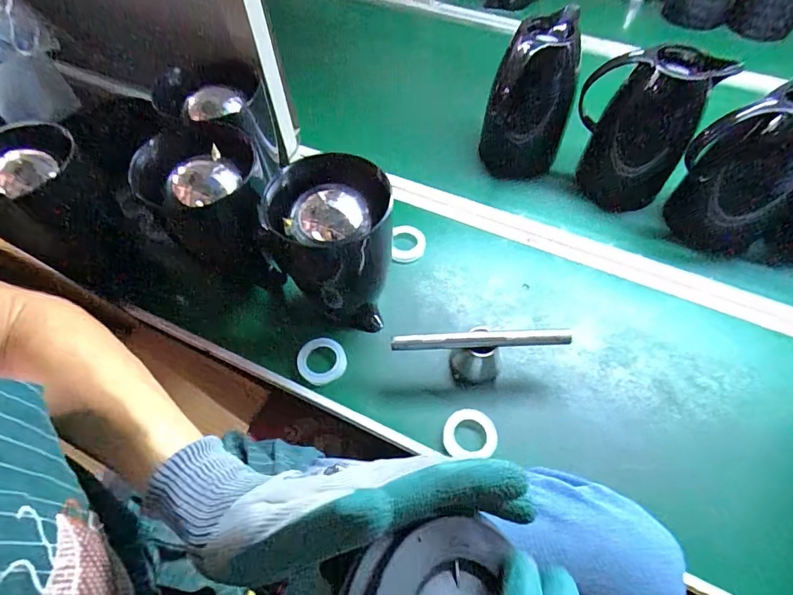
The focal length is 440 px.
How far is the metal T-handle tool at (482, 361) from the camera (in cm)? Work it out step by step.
Opposite edges: (391, 349), (571, 331)
Real span across the line of sight ≈ 20.9 cm
Span in pixels = √((571 - 391)² + (349 - 331)²) = 181 px
Depth = focal length × real span / span in pixels = 440 × 20.9 / 181 = 50.8 cm
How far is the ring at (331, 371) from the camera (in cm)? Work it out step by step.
Opposite edges: (295, 361), (347, 361)
Real span across the line of sight ≈ 6.4 cm
Span in pixels = 347 - 295 = 52 px
Depth = focal length × real span / span in pixels = 440 × 6.4 / 52 = 54.2 cm
